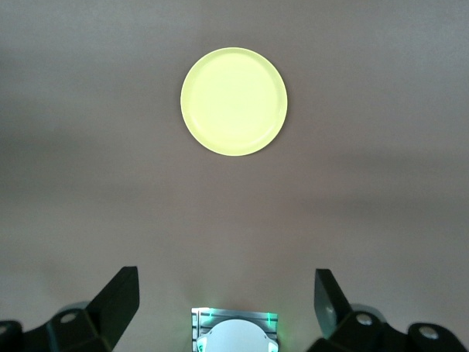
fingertips to the yellow plate near column 233, row 95 along approach axis: 38.3 centimetres
the yellow plate near column 233, row 95 up/down from approach axis (gripper frame): up 14.2 centimetres
